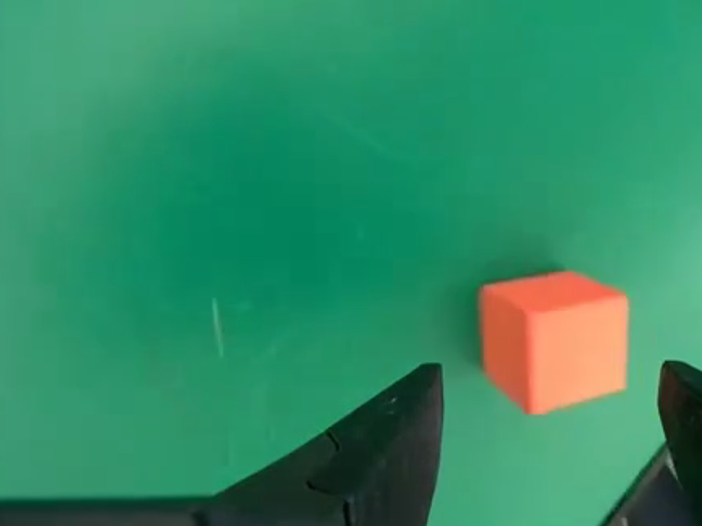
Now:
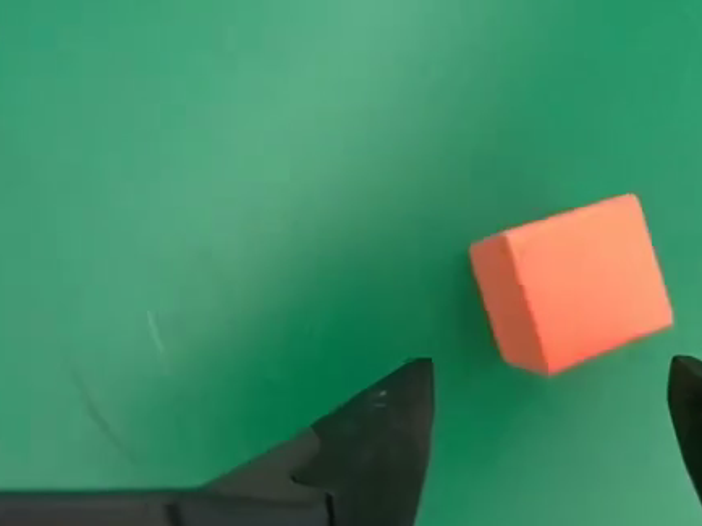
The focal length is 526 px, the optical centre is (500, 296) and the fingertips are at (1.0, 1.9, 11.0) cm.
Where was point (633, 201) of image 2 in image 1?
[624, 306]
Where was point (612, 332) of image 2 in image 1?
[584, 390]
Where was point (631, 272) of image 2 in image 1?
[608, 357]
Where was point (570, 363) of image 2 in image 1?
[551, 407]
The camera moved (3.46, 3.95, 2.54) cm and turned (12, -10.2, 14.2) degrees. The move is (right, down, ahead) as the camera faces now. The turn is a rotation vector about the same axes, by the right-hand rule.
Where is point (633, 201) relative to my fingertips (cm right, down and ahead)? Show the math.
In image 1: (624, 306)
Lens distortion: small
Without the rotation = (624, 306) rotated by (-12, 10.2, -14.2) degrees = (744, 375)
Shift in y = 375 - 201 = 174 px
Pixels from centre = 375 - 296 = 79 px
Depth = (focal length * move down - pixels from centre * move ahead) / shift = (526 * 3.95 - 79 * 2.54) / 174 = (2077.7 - 200.66) / 174 = 1877.04 / 174 = 10.8 cm
Right of the camera = (x - centre x) * depth / focal length = (633 - 500) * 10.8 / 526 = 2.7 cm
Down from the camera = (y - centre y) * depth / focal length = (201 - 296) * 10.8 / 526 = -2.0 cm
Offset = (right, down, depth) - fingertips = (2.7, -2.0, 10.8) - (1.0, 1.9, 11.0) = (1.7, -3.9, -0.2) cm
Between the fingers? no
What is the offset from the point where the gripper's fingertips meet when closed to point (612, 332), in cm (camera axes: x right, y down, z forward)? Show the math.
In image 1: (584, 390)
Lens distortion: small
Without the rotation = (584, 390) rotated by (-12, 10.2, -14.2) degrees = (729, 478)
Shift in y = 478 - 332 = 146 px
Pixels from centre = 478 - 296 = 182 px
Depth = (focal length * move down - pixels from centre * move ahead) / shift = (526 * 3.95 - 182 * 2.54) / 146 = (2077.7 - 462.28) / 146 = 1615.42 / 146 = 11.1 cm
Right of the camera = (x - centre x) * depth / focal length = (612 - 500) * 11.1 / 526 = 2.4 cm
Down from the camera = (y - centre y) * depth / focal length = (332 - 296) * 11.1 / 526 = 0.8 cm
Offset = (right, down, depth) - fingertips = (2.4, 0.8, 11.1) - (1.0, 1.9, 11.0) = (1.4, -1.1, 0.1) cm
Between the fingers? maybe
